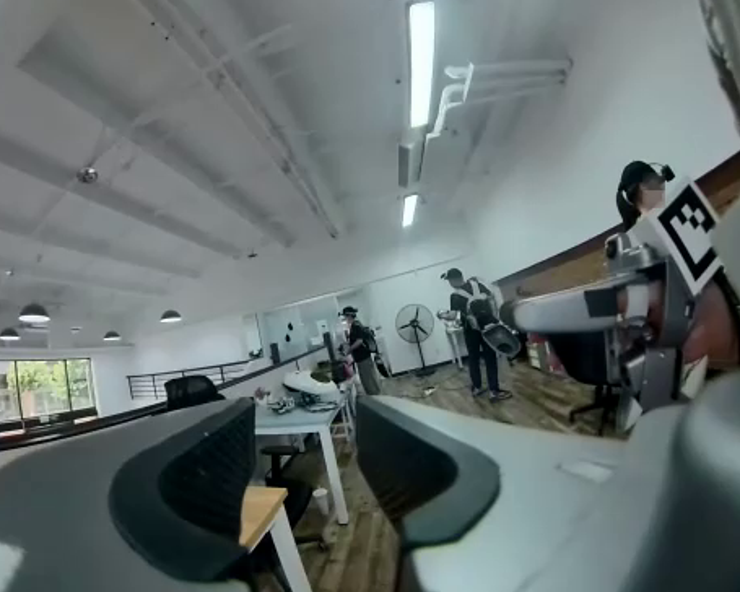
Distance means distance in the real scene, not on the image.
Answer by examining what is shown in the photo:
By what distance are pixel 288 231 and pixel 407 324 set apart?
3.408 meters

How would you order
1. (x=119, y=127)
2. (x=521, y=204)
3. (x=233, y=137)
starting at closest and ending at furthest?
(x=119, y=127), (x=233, y=137), (x=521, y=204)

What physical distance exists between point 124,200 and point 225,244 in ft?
8.600

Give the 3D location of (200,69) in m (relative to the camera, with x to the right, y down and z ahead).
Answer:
(-1.177, -1.752, 1.133)

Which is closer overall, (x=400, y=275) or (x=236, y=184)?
(x=236, y=184)

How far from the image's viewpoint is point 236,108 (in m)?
1.686

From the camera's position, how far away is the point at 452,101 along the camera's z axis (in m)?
1.826

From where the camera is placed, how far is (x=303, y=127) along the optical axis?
2444 millimetres

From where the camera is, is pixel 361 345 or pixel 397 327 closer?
pixel 361 345

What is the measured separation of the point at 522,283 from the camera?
4224 millimetres

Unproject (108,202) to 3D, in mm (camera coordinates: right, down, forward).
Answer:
(-3679, -1351, 2123)

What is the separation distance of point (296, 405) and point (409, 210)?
358.5 cm

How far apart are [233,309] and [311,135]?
468.5 cm

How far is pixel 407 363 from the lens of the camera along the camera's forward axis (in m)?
5.525

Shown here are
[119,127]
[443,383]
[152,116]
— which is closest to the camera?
[119,127]

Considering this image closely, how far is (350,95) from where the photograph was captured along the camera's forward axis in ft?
7.096

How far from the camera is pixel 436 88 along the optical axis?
175.6 centimetres

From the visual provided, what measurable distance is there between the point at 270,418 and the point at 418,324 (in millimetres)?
4344

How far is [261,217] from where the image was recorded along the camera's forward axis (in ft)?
13.950

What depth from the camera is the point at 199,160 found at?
236.3 cm

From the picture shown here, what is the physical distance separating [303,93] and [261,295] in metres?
4.694

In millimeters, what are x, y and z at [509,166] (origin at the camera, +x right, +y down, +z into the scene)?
(2287, -1967, 3515)
